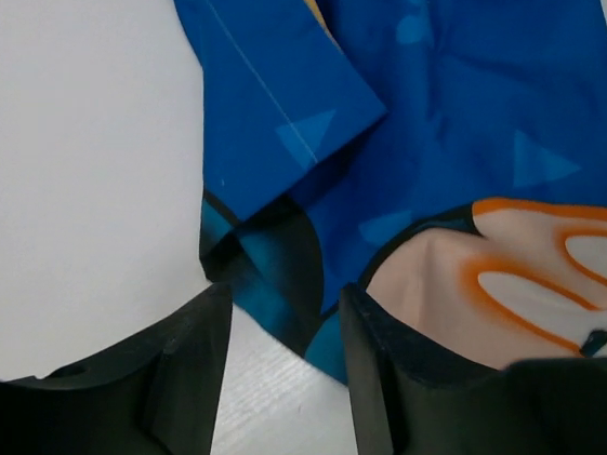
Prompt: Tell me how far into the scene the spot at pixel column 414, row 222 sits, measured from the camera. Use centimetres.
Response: 20.3 cm

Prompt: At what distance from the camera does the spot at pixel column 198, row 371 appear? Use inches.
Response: 4.1 in

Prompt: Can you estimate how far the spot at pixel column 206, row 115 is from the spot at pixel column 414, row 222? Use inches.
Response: 5.2 in

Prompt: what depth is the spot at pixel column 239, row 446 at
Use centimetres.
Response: 24.0 cm

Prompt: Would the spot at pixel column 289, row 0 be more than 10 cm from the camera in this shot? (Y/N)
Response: Y

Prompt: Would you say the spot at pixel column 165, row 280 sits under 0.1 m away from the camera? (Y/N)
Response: N

